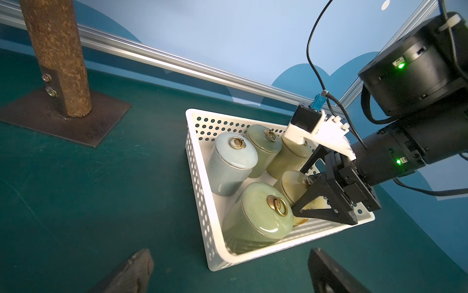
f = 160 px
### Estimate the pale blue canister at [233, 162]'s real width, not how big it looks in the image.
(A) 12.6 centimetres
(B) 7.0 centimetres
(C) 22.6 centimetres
B

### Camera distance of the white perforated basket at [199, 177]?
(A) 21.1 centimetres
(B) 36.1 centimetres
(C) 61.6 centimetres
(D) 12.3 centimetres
A

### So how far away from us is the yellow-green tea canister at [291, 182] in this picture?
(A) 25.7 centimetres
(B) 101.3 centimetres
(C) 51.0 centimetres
A

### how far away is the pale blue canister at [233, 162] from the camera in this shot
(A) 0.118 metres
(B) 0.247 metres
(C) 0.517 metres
B

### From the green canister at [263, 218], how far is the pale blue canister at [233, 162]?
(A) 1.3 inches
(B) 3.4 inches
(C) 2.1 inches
B

